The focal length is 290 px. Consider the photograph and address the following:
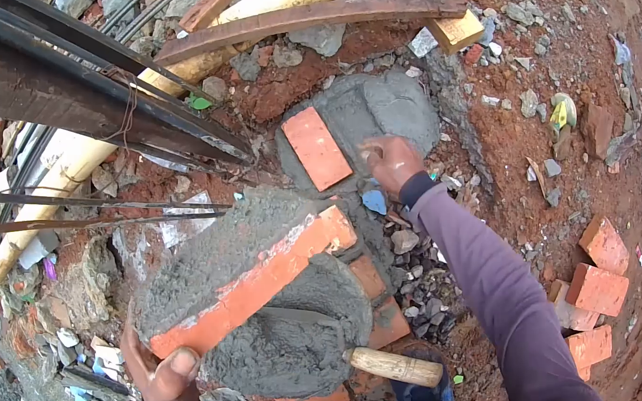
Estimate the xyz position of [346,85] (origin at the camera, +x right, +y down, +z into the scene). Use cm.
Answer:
(5.8, -24.3, 59.2)

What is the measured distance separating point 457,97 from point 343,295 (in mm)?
409

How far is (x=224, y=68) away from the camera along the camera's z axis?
1.719 ft

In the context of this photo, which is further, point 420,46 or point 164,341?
point 420,46

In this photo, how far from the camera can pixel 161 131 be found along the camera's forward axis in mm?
235

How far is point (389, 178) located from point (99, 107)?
361mm

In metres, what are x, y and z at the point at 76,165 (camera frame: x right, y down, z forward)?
(-0.430, -0.059, 0.381)

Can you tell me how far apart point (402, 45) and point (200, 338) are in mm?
603

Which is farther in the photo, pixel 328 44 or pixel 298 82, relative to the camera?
pixel 298 82

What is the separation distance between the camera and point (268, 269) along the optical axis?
197 millimetres

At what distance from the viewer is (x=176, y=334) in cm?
16.1

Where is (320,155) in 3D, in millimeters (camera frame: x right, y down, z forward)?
(-1, -89, 577)

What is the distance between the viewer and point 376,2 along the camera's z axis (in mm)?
297

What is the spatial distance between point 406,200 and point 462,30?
0.822ft

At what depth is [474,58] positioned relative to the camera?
44.9 centimetres

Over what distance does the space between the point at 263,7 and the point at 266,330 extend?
0.455 m

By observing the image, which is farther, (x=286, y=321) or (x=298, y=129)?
(x=298, y=129)

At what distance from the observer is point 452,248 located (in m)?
0.367

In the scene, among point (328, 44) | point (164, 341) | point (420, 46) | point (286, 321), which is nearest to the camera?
point (164, 341)

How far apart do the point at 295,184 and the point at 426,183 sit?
0.299 metres

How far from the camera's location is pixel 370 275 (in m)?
0.506

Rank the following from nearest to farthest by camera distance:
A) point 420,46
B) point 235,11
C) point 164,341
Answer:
1. point 164,341
2. point 235,11
3. point 420,46

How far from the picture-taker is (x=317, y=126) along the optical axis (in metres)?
0.575
